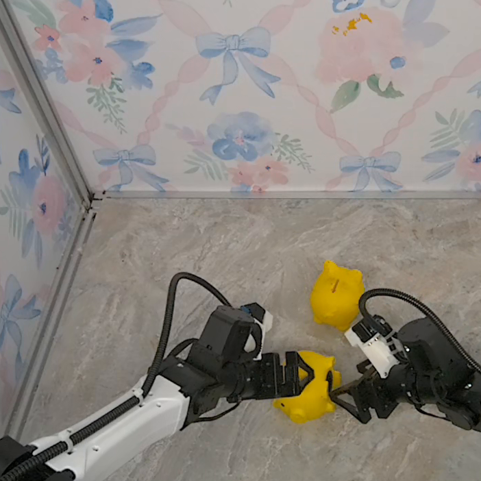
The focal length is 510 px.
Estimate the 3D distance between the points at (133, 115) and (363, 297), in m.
0.694
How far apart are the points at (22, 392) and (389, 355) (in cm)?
69.8
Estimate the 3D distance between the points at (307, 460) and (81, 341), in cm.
48.8
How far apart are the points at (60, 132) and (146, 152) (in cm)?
18.3
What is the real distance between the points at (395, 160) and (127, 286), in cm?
66.3
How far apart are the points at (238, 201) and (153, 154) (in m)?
0.222
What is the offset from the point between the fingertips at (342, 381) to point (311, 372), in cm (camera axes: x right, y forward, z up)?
-5.3, -3.6, 2.5
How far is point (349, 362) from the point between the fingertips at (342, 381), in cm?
10.3
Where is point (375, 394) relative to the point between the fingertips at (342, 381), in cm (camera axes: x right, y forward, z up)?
4.1, -9.9, 0.7
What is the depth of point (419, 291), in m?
1.065
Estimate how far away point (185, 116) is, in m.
1.115
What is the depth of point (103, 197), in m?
1.249
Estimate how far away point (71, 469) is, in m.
0.450
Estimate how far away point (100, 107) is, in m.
1.084
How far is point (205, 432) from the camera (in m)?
0.880
